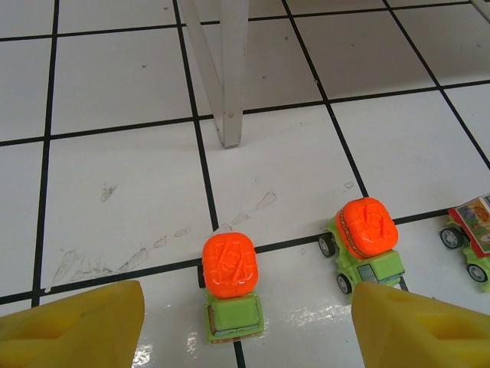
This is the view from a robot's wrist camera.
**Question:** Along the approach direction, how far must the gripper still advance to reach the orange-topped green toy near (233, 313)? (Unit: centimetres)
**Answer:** 2.7 cm.

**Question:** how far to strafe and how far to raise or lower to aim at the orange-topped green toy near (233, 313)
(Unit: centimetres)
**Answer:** 0.6 cm left and 3.9 cm down.

